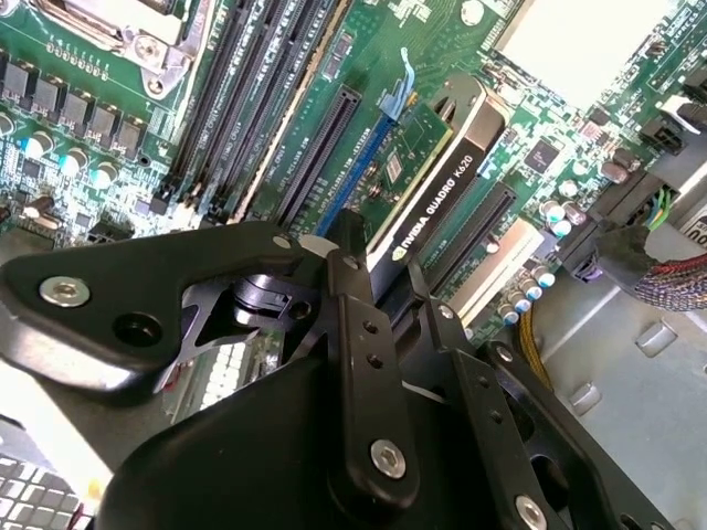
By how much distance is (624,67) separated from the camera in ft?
0.569

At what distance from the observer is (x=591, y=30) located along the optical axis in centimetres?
16.1

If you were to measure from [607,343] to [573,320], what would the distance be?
2.1 cm

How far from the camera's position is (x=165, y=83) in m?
0.167

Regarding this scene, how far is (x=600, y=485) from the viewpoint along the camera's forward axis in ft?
0.271

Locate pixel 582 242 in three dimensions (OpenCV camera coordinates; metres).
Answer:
(0.105, -0.010, 0.199)

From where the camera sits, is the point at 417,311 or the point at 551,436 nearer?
the point at 551,436

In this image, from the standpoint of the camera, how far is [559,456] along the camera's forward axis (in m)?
0.094

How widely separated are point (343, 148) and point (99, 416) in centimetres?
14.5

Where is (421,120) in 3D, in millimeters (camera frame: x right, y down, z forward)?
(24, -50, 151)

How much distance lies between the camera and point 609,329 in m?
0.190

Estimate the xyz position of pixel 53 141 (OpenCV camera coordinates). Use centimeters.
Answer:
(-12.2, -5.0, 17.7)

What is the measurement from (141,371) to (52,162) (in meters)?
0.164

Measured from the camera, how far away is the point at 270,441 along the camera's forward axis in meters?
0.065

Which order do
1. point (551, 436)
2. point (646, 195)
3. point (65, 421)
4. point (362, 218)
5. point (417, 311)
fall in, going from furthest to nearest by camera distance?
point (646, 195) > point (362, 218) > point (417, 311) > point (551, 436) > point (65, 421)

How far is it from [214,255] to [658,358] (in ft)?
0.555

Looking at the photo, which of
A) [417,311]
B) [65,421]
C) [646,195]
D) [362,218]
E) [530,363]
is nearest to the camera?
[65,421]

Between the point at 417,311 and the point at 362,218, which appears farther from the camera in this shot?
the point at 362,218

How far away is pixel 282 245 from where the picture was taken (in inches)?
4.50

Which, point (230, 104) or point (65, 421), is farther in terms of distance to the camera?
point (230, 104)

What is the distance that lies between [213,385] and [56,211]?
0.344ft

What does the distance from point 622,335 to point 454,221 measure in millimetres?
86

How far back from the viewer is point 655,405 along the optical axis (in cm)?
16.1
